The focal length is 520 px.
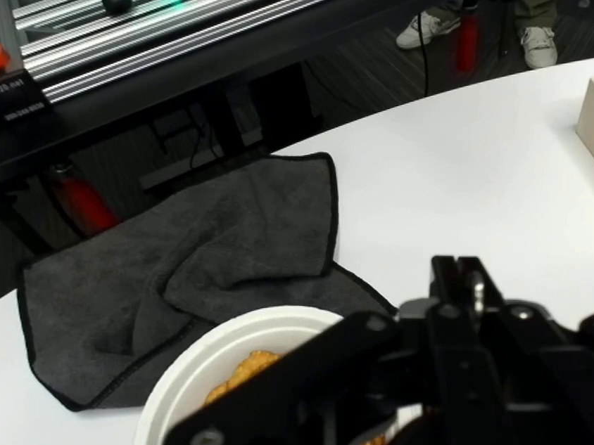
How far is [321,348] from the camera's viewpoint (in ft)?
0.362

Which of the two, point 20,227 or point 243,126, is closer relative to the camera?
point 20,227

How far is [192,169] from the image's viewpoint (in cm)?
170.9

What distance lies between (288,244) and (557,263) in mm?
209

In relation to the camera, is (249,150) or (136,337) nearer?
(136,337)

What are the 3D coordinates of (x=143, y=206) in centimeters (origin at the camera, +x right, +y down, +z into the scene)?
(-47.1, -5.0, 167.3)

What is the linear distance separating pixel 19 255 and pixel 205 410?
5.796 ft

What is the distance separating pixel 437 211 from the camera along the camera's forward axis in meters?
0.431

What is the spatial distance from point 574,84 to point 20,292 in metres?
0.551

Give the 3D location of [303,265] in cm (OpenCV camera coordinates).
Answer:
(0.6, 3.3, 39.3)

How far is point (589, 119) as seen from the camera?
0.430m

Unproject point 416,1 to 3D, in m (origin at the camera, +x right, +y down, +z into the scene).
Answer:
(0.118, -0.219, 0.505)

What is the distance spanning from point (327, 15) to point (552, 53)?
1.464 metres

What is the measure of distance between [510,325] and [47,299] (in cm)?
42.0

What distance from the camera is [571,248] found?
0.382m

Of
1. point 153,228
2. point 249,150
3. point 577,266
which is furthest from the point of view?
point 249,150

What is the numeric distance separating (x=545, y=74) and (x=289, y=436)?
1.776 ft

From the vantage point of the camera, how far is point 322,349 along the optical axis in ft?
0.360

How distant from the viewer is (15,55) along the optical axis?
0.470m

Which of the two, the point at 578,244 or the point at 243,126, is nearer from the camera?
the point at 578,244

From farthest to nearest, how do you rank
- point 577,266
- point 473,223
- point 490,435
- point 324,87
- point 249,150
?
point 324,87, point 249,150, point 473,223, point 577,266, point 490,435

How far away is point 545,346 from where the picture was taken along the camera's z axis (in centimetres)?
10.2

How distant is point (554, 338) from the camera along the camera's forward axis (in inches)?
4.28
